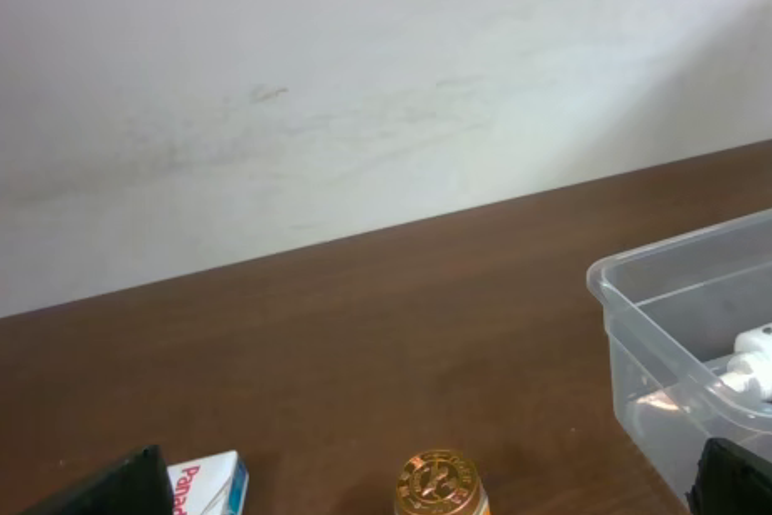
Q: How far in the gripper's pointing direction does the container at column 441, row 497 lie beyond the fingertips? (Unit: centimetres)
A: 10.0 centimetres
